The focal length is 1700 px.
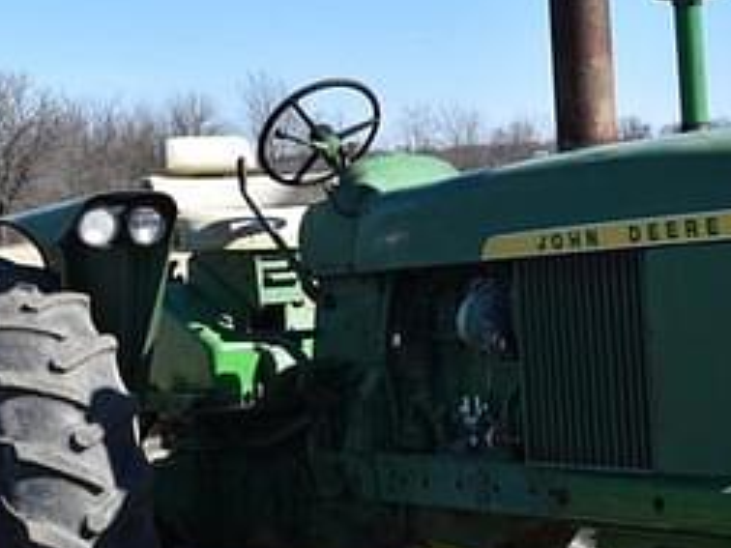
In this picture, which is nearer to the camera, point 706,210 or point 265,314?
point 706,210

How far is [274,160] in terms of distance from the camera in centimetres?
561

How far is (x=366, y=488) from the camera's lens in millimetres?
4908

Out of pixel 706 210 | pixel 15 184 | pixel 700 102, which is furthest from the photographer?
pixel 15 184

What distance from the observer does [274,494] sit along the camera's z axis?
538cm

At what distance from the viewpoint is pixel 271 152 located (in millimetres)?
5532

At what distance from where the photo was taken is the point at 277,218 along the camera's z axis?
581 cm

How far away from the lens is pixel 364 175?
496 cm

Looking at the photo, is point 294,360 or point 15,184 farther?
point 15,184

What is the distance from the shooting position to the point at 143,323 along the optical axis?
5492mm

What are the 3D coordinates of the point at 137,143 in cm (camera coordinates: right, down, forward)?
(-767, -440, 5907)

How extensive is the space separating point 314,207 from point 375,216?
1.20 feet

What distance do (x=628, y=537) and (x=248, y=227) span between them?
80.1 inches

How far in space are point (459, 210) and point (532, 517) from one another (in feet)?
2.71

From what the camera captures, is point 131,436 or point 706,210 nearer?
point 706,210

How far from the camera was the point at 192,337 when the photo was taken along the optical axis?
541 centimetres

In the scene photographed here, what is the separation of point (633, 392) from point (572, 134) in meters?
1.00

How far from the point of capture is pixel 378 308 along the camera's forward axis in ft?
15.9

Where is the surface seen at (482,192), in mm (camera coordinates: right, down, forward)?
(304, -210, 4400)

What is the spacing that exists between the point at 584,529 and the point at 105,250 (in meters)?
1.99

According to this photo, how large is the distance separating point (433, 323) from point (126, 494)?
96 cm

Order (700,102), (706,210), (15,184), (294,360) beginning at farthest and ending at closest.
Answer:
(15,184)
(294,360)
(700,102)
(706,210)

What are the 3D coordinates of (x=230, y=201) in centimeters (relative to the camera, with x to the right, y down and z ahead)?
(-47, -25, 602)
